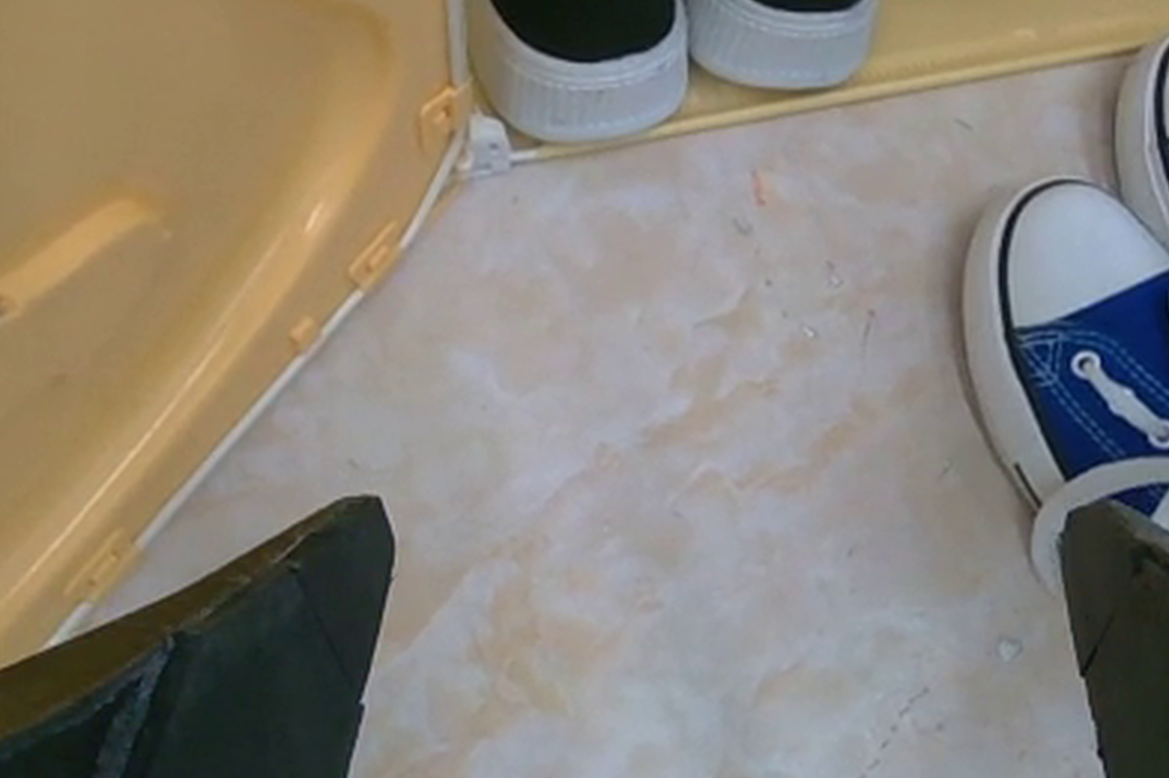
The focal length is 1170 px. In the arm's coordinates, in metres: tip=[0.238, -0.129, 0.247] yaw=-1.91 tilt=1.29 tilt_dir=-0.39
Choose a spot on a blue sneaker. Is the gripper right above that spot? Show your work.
Blue sneaker: pixel (1128, 372)
Spot straight below the gripper: (618, 749)
Gap right in the picture ≈ 0.165 m
Gap up in the picture ≈ 0.120 m
Picture right, in the arm's axes = (cos(yaw), sin(yaw)) = (cos(-1.91), sin(-1.91)) = (-0.333, -0.943)
Picture up, in the arm's axes = (-sin(yaw), cos(yaw)) = (0.943, -0.333)
Move = gap right × picture right + gap up × picture up = 0.165 × (-0.333, -0.943) + 0.120 × (0.943, -0.333) = (0.058, -0.196) m
Target = tip + move = (0.238, -0.129) + (0.058, -0.196) = (0.296, -0.325) m
Distance to move = √(0.058² + (-0.196)²) = 0.204 m
Lined up (within 0.02 m)? 0.204 ≥ 0.02, so no
